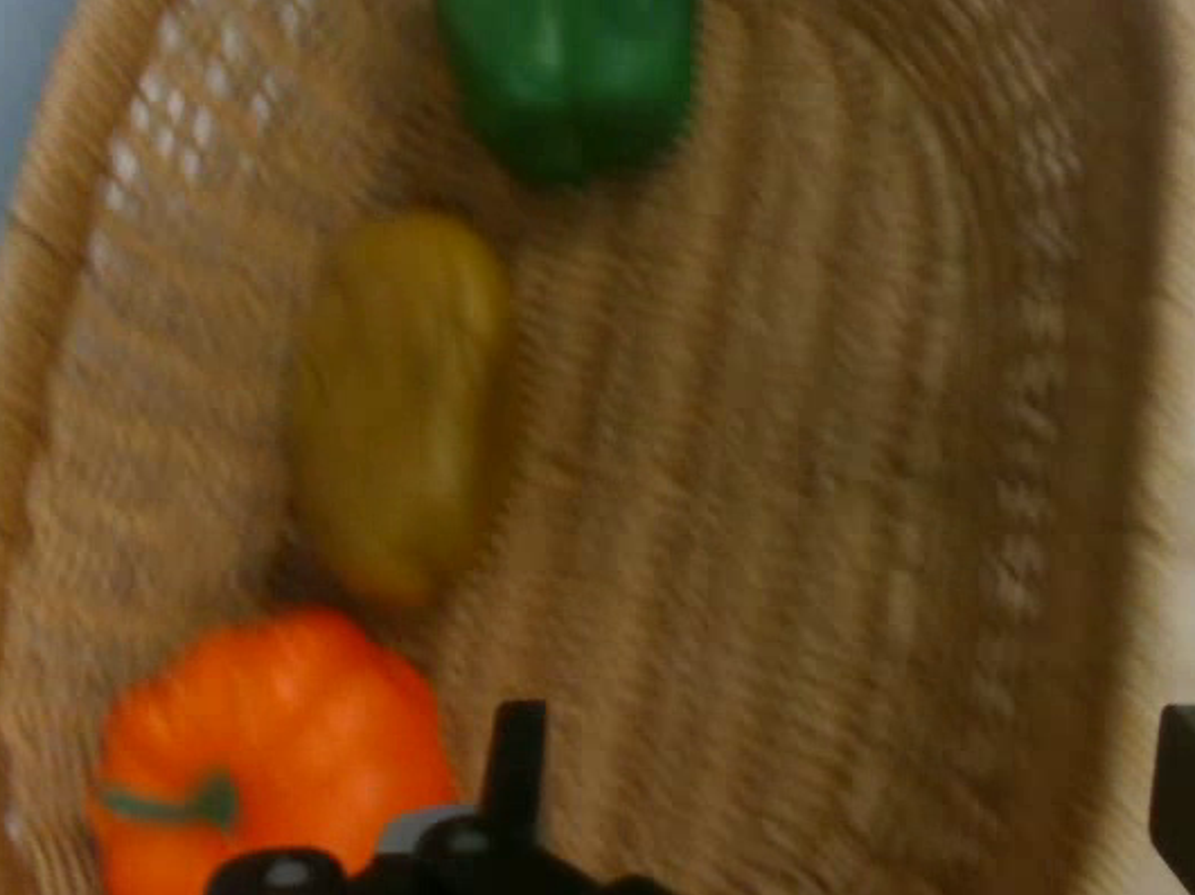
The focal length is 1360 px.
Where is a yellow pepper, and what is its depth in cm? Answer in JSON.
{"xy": [397, 409], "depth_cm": 30.3}
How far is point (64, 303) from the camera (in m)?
0.325
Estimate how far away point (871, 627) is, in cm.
32.6
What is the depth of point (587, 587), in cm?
34.5
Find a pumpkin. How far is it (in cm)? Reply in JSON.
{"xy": [269, 772], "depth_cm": 29.8}
